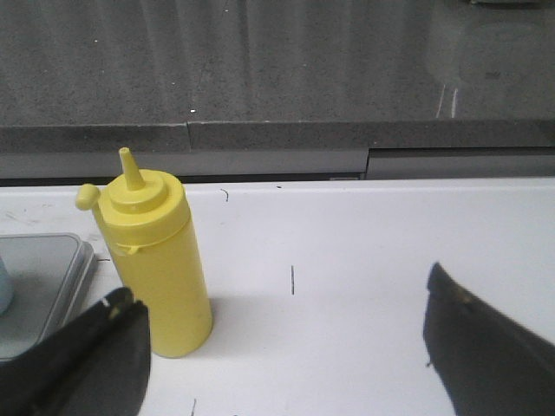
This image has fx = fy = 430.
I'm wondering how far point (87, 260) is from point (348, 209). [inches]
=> Somewhere around 11.8 inches.
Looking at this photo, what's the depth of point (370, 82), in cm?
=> 58.2 centimetres from the camera.
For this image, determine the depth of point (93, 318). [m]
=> The depth is 0.093 metres.
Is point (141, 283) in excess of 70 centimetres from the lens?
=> no
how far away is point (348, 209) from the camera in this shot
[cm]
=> Its depth is about 52.5 centimetres.
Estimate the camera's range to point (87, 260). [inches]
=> Depth: 17.3 inches.
